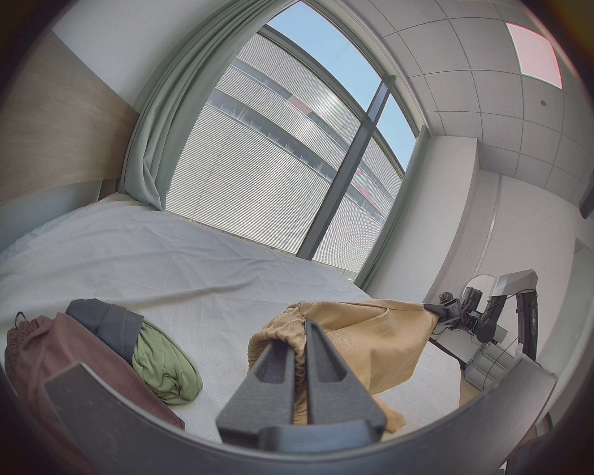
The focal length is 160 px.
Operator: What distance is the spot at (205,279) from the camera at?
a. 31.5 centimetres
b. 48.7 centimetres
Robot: b. 48.7 centimetres
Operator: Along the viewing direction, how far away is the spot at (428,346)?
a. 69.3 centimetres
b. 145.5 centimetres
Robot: a. 69.3 centimetres
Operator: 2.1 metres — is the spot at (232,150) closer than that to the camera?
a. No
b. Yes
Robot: b. Yes
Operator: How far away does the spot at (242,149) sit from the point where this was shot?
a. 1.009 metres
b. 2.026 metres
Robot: a. 1.009 metres
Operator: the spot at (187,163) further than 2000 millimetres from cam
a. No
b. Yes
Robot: a. No
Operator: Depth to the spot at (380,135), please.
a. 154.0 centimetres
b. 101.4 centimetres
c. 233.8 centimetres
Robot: a. 154.0 centimetres
